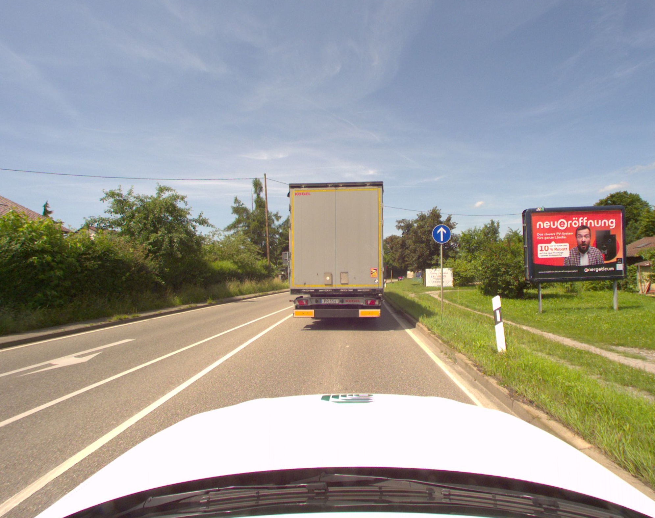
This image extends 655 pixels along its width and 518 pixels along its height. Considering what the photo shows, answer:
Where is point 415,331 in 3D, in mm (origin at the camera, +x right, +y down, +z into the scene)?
(2375, 1918, 8395)

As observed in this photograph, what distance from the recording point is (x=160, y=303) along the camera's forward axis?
14.8 m

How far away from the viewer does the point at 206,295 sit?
61.4 ft

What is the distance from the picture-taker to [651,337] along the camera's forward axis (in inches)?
301

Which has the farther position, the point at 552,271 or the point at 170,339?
the point at 552,271

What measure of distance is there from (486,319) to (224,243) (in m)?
22.5

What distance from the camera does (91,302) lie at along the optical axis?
11.8m

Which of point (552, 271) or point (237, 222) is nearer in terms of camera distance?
point (552, 271)

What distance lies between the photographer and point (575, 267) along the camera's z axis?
11.9 metres

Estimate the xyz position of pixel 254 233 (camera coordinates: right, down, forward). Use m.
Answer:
(-8.98, -2.97, 40.09)

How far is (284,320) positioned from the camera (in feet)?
35.4

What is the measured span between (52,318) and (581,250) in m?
18.2

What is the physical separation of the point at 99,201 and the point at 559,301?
23.3 m

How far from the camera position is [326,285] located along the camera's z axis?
8.65 meters

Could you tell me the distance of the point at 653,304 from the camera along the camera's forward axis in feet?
42.3

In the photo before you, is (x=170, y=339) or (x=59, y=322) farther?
(x=59, y=322)

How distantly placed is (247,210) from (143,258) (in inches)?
1141

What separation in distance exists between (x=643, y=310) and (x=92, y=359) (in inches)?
677

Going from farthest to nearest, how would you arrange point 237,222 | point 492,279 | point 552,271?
point 237,222 → point 492,279 → point 552,271

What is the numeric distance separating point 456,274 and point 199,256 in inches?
870

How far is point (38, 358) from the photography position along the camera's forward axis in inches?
246

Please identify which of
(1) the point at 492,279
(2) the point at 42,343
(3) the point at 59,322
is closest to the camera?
(2) the point at 42,343

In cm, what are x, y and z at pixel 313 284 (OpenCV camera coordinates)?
(-37, 70, 876)
